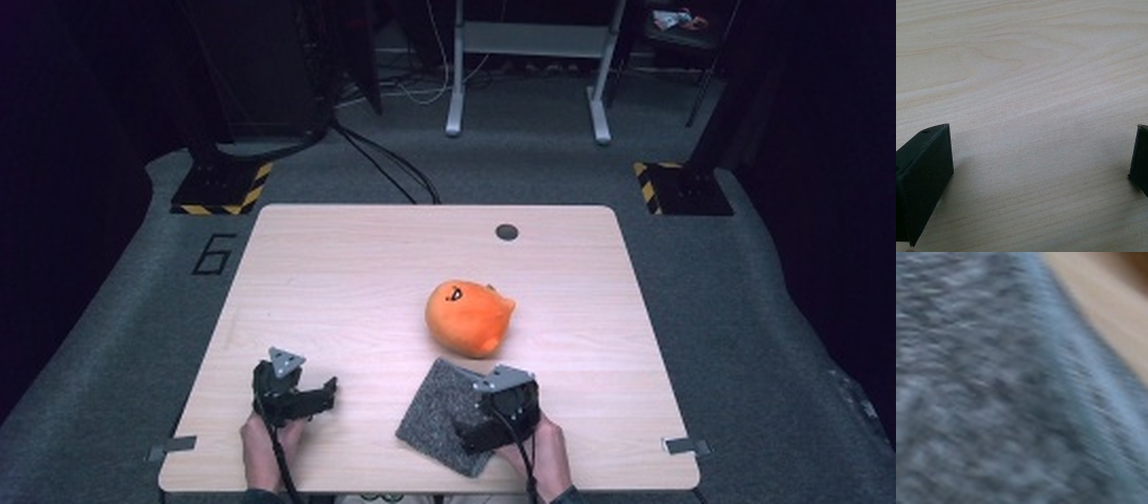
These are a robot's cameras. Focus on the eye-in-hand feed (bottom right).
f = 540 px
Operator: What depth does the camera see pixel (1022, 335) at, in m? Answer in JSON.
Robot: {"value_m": 0.149}
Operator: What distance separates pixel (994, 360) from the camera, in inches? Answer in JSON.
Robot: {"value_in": 5.6}
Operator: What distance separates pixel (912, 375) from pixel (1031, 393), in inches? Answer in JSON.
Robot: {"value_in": 1.2}
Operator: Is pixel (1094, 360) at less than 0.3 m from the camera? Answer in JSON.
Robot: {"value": true}
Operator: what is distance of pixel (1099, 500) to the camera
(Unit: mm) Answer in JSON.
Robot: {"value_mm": 119}
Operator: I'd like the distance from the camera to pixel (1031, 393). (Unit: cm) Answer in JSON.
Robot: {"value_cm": 14.1}
